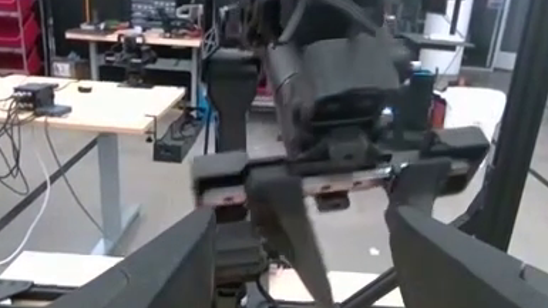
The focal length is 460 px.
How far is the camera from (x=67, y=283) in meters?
0.756

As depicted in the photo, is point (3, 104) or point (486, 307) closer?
point (486, 307)

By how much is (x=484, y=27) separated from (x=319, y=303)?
17.169 ft

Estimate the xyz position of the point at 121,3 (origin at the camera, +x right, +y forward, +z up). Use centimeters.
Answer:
(-153.2, 457.3, 150.9)

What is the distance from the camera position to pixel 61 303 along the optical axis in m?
0.062

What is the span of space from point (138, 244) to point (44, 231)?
1.740 feet

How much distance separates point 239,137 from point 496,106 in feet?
11.580

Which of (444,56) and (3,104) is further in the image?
(444,56)

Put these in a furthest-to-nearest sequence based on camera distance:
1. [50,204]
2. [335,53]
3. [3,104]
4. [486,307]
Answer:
[50,204]
[3,104]
[335,53]
[486,307]

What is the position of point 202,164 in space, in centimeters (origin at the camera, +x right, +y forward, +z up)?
(-4.1, 26.2, -0.6)

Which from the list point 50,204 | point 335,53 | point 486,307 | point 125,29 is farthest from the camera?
point 125,29

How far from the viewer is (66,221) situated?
2.580 metres

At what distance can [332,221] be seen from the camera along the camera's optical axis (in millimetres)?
2888

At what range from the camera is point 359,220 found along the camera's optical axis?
2.931 m

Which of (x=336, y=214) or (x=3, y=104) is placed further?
(x=336, y=214)

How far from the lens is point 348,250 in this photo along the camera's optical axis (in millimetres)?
2576

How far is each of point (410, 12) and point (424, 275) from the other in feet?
13.764

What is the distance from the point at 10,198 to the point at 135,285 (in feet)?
10.340

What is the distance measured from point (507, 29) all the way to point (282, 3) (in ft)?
17.161

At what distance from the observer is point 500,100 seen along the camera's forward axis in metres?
3.646

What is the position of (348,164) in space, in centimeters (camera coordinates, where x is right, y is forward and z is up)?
(4.4, 27.5, -0.6)

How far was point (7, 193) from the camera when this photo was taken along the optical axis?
112.17 inches

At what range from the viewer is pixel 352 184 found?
0.947 feet
